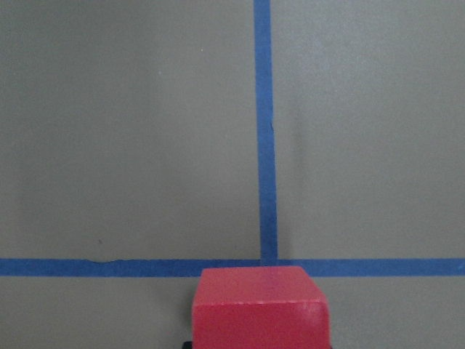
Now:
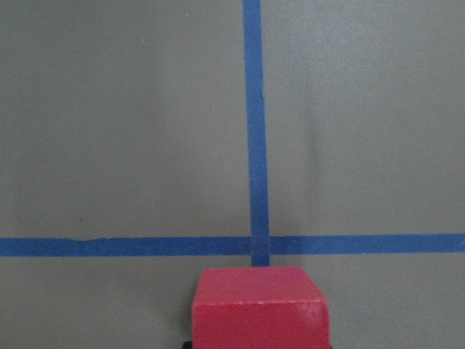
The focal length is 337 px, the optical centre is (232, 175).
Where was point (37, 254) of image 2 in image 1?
[57, 275]
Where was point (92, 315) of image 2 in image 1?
[110, 333]
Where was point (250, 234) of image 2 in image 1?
[259, 257]
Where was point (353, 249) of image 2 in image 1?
[357, 272]
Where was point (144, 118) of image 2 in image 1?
[160, 146]
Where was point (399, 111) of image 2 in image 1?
[401, 142]
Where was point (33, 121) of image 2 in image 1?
[55, 147]
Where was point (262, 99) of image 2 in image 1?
[272, 129]
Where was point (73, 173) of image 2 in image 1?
[93, 197]
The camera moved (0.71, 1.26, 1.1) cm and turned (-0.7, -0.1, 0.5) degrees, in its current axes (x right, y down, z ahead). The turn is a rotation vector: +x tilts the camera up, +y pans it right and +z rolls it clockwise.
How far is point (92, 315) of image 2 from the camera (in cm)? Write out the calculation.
In image 1: (110, 333)
Lens distortion: small
Corrected for the turn = (110, 333) rotated by (0.7, 0.1, -0.5) degrees = (113, 329)
Disparity in x = 113 - 92 = 21 px
Pixels from centre = 113 - 232 = -119 px
Depth = (focal length * move right - pixels from centre * move ahead) / disparity = (337 * 0.71 - (-119) * 1.1) / 21 = (239.27 - (-130.9)) / 21 = 370.17 / 21 = 17.6 cm
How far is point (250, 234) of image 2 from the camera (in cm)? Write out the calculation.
In image 1: (259, 257)
Lens distortion: small
Corrected for the turn = (259, 257) rotated by (0.7, 0.1, -0.5) degrees = (260, 252)
Disparity in y = 252 - 234 = 18 px
Pixels from centre = 252 - 175 = 77 px
Depth = (focal length * move down - pixels from centre * move ahead) / disparity = (337 * 1.26 - 77 * 1.1) / 18 = (424.62 - 84.7) / 18 = 339.92 / 18 = 18.9 cm
